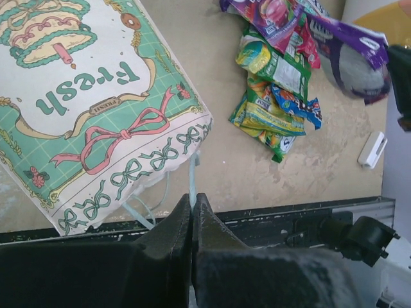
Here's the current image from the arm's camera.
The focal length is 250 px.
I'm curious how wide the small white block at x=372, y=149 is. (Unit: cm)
4.7 centimetres
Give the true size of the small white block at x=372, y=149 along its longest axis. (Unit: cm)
10.5 centimetres
